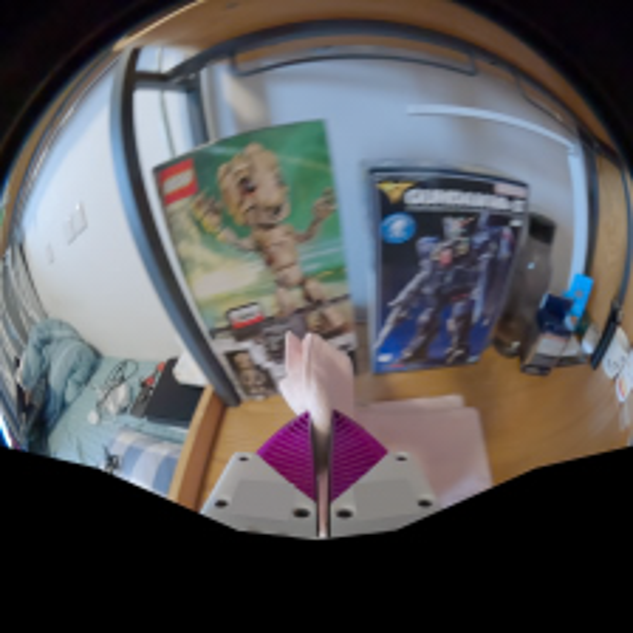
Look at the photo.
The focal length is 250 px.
**What's the distance to point (125, 419) from the camera position, in inches?**
The depth is 20 inches.

**What depth would a depth sensor at the camera report for point (388, 459), in inches?**
About 4 inches from the camera.

**Tell me how far into the scene point (315, 292) sits, measured from the camera. In inches, please.**
Estimated at 12 inches.

**What's the distance to point (114, 264) from the camera position, in inches?**
19 inches or so.

